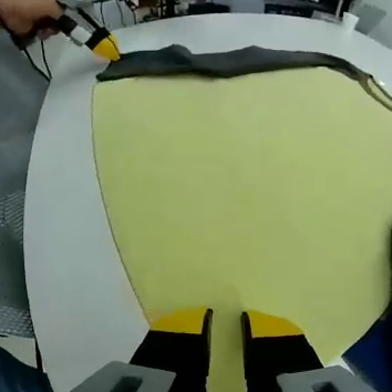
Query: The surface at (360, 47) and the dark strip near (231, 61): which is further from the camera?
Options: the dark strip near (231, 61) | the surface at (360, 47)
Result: the surface at (360, 47)
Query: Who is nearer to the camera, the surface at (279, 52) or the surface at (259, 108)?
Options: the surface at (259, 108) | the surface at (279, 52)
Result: the surface at (259, 108)
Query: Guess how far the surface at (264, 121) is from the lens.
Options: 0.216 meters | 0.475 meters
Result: 0.216 meters
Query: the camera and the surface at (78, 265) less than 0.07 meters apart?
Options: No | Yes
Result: No
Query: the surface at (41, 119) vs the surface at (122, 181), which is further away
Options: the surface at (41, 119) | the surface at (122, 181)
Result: the surface at (41, 119)
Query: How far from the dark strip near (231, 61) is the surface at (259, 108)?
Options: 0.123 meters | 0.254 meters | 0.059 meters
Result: 0.123 meters
